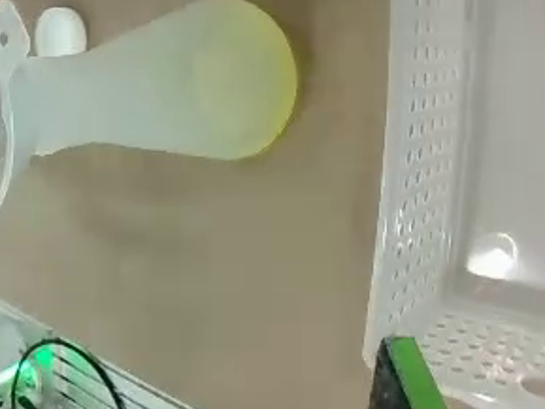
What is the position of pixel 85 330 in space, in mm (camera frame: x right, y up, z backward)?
(-170, -118, -602)

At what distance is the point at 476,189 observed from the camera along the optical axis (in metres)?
0.368

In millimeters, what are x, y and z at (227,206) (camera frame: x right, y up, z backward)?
(-31, -1, -473)

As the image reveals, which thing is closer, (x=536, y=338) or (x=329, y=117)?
(x=536, y=338)

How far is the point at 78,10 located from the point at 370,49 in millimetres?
256

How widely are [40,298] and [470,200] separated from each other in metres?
0.439

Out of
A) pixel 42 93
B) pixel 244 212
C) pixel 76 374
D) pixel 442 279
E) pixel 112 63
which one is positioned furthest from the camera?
pixel 76 374

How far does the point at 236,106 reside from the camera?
1.253 ft

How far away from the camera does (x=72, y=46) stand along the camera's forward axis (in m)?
0.514

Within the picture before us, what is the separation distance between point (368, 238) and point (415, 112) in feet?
0.389

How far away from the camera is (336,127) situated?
0.409 metres

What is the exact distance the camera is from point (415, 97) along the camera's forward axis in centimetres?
31.0

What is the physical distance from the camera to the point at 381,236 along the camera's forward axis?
1.046 feet

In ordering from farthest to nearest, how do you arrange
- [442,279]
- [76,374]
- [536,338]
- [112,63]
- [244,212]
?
[76,374] > [244,212] > [442,279] > [536,338] > [112,63]

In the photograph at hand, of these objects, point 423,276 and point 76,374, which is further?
point 76,374

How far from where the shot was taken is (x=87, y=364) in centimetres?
85.5

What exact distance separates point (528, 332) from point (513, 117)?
0.384 feet

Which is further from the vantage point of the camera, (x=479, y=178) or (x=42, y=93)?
(x=479, y=178)

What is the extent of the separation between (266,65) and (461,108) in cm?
11.5

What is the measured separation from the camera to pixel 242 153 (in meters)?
0.419

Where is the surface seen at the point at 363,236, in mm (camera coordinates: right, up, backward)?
(56, -20, -416)

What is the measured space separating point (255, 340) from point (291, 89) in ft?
0.609

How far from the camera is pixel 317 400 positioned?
1.522ft
